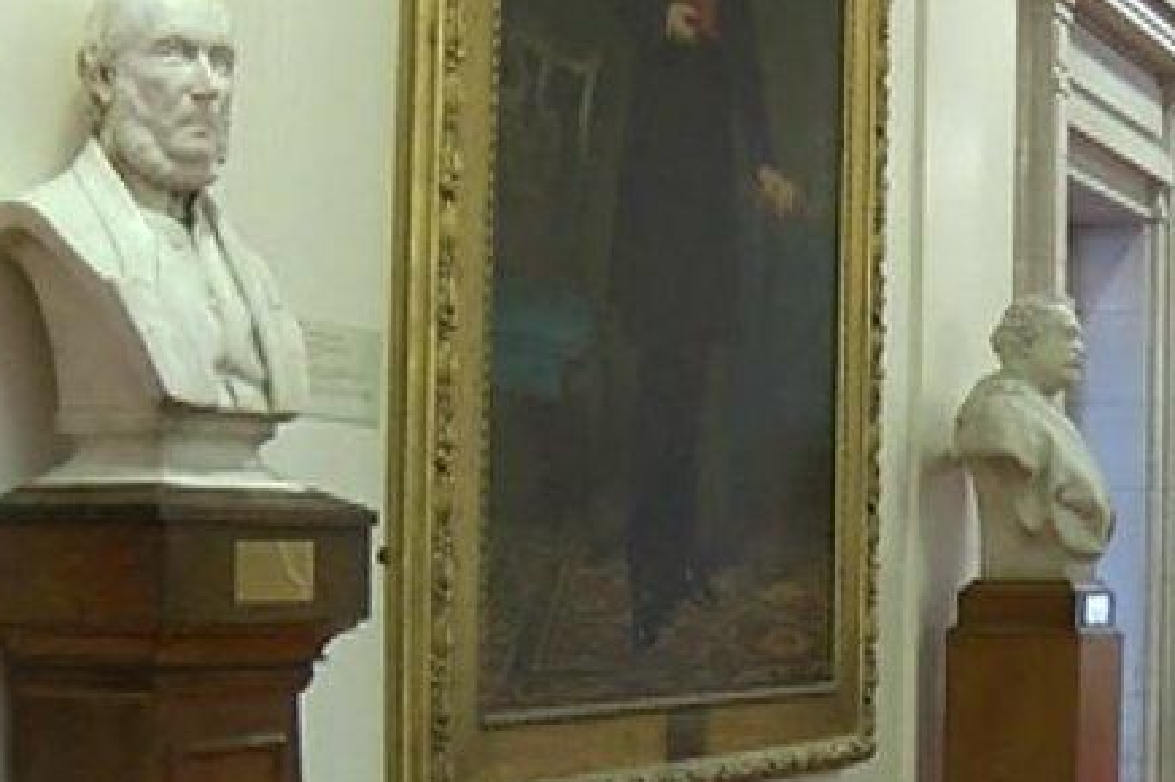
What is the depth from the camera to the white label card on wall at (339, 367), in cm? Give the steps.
Opposite edges: (344, 323), (344, 424)
Real size across the view ≈ 17.4 cm
Size in the image = 424 - 323 = 101 px
Focal length ≈ 2450 px
Distance = focal length * real size / size in the image = 2450 * 17.4 / 101 = 422.1 cm
